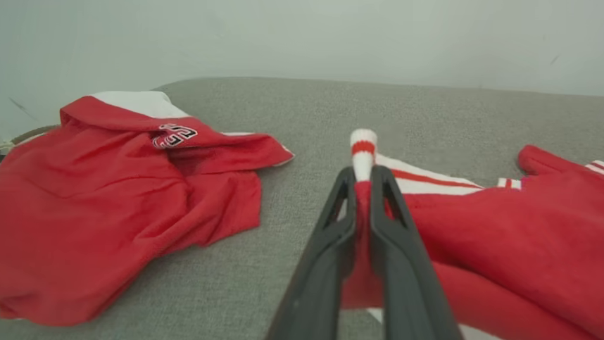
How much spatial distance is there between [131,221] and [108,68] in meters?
0.511

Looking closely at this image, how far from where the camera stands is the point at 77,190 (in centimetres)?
25.8

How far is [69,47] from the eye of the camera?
2.045 ft

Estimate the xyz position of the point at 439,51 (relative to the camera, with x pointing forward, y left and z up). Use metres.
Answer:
(0.514, -0.218, 0.189)

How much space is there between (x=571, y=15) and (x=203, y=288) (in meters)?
0.596

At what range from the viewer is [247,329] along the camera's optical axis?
206 millimetres

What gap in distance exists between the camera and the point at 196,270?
23.5 centimetres

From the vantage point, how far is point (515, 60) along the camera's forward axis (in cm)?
50.1

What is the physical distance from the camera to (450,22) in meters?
0.483

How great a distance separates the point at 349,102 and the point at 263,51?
25.2cm

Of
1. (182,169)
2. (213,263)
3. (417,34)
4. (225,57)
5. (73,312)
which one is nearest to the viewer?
(73,312)

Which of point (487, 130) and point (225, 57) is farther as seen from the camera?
point (225, 57)

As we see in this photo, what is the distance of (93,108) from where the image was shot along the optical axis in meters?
0.336

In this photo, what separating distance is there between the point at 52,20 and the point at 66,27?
2.3 centimetres

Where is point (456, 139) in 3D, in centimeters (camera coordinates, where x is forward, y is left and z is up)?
(30.7, -14.5, 2.9)

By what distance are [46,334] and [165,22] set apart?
48.1 centimetres

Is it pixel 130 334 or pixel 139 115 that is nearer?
pixel 130 334

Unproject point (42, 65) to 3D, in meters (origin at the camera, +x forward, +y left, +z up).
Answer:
(0.655, 0.459, 0.187)

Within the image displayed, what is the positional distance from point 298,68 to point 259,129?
26.6 centimetres

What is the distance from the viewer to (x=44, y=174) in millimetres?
271

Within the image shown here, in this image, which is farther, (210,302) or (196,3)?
(196,3)

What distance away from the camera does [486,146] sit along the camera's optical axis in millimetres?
296

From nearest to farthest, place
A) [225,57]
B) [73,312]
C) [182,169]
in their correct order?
1. [73,312]
2. [182,169]
3. [225,57]
